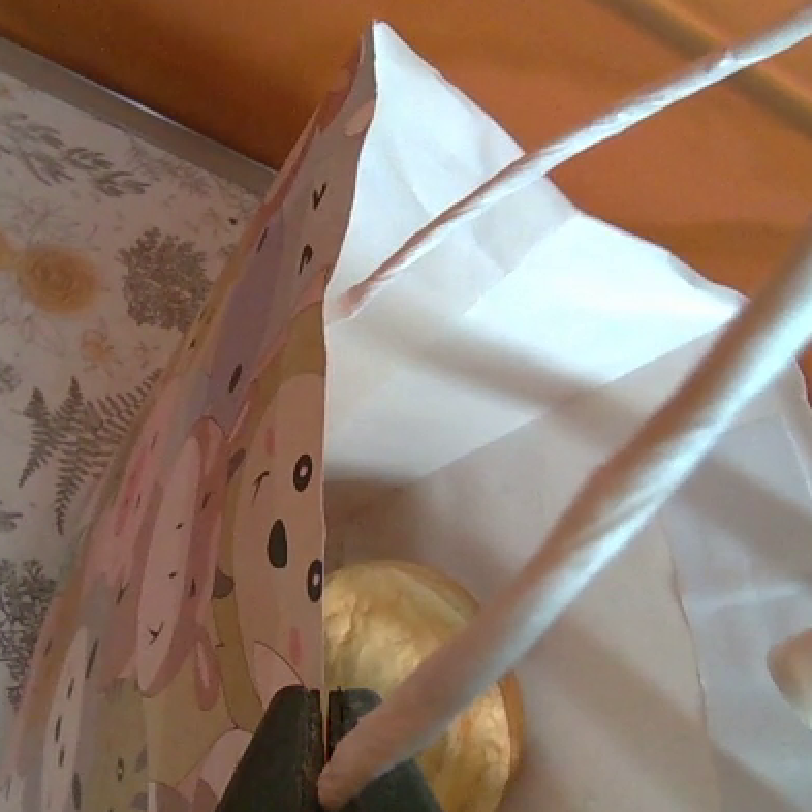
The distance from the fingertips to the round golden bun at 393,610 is 0.14 metres.
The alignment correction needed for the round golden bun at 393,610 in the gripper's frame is 0.02 metres to the right and 0.07 metres down.
